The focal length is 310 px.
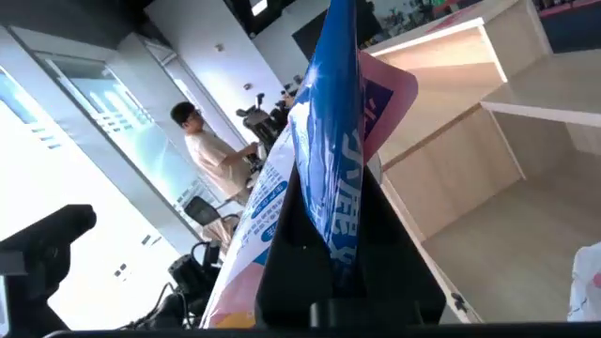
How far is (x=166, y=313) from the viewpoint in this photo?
646 mm

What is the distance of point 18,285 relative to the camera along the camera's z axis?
0.26 metres

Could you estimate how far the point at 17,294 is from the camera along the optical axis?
263 millimetres

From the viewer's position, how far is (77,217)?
29.4 cm

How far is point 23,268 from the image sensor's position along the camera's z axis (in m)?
0.23

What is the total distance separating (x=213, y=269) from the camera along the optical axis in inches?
25.96

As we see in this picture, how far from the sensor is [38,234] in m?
0.25
